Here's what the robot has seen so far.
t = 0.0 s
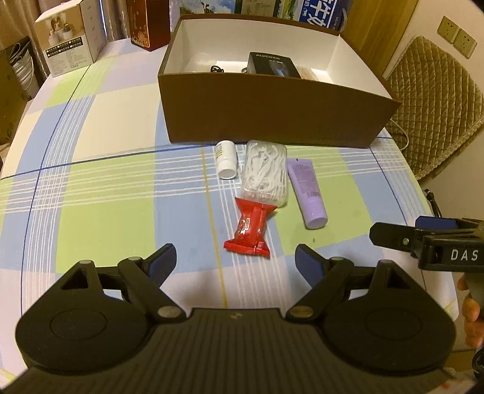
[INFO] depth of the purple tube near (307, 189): 27.7 centimetres
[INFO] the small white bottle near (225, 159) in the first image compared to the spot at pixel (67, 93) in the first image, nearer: The small white bottle near (225, 159) in the first image
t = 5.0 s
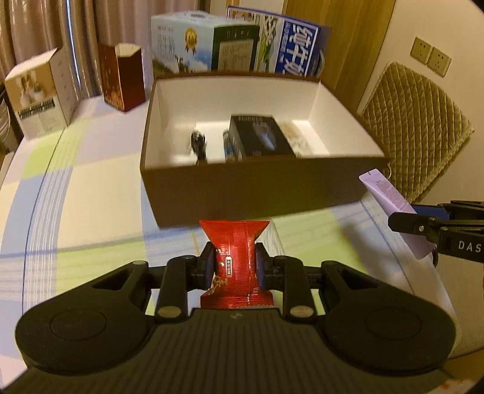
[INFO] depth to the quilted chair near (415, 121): 58.9 centimetres
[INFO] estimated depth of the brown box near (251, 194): 27.4 centimetres
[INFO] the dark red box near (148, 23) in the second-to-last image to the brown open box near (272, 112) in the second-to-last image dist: 38.9 centimetres
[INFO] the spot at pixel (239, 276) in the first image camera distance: 23.9 centimetres
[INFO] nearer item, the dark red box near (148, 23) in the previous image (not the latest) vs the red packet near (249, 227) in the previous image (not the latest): The red packet
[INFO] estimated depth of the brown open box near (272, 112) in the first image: 27.7 centimetres
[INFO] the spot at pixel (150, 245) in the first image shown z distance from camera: 24.8 centimetres
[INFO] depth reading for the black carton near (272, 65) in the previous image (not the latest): 33.5 centimetres
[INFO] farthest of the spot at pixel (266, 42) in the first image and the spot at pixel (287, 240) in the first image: The spot at pixel (266, 42) in the first image
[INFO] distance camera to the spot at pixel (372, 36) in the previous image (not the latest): 58.7 centimetres
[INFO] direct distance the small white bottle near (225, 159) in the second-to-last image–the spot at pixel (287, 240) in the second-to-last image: 12.8 centimetres
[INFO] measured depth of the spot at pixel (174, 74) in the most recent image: 35.8 centimetres
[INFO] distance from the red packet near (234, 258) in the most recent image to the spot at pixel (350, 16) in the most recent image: 84.6 centimetres
